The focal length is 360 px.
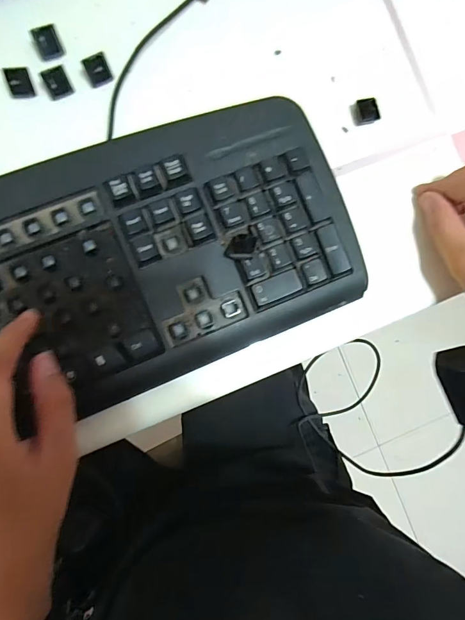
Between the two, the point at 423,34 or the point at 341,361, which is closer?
the point at 423,34

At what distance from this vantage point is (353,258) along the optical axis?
0.862 ft

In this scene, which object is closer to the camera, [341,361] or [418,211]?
[418,211]

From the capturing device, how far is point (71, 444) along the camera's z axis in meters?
0.200

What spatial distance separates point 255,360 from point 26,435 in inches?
6.79

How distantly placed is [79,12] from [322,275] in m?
0.265

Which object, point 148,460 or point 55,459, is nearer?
point 55,459

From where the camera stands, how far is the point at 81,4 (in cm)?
28.0

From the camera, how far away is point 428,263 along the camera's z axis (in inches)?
11.21

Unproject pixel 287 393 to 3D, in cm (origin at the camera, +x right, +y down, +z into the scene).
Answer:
(7.7, 11.8, 51.2)

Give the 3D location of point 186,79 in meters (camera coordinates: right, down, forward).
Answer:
(-0.035, -0.172, 0.279)

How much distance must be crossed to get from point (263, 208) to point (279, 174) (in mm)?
26

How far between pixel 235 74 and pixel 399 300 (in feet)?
0.714

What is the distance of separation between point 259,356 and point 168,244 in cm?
11.8

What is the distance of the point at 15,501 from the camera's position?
173mm

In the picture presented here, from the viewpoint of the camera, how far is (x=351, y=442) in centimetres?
101.0

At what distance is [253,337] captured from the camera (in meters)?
0.258

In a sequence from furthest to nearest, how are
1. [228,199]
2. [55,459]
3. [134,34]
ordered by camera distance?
[134,34]
[228,199]
[55,459]

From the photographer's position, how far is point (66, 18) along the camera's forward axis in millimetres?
275

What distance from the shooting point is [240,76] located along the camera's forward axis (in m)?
0.286

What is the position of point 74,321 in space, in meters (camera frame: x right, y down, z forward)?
(-0.106, 0.008, 0.241)

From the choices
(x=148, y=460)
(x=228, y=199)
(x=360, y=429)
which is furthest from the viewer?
(x=360, y=429)

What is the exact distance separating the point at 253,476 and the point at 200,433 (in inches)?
4.27
